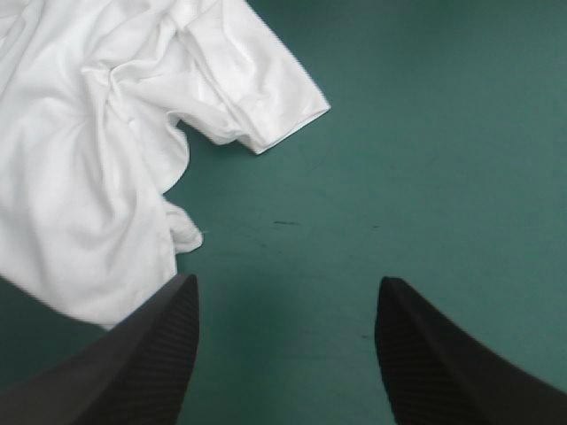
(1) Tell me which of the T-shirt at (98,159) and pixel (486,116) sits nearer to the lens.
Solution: That would be the T-shirt at (98,159).
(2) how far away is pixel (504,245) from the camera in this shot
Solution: It's 371 mm away.
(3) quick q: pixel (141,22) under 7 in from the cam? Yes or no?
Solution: no
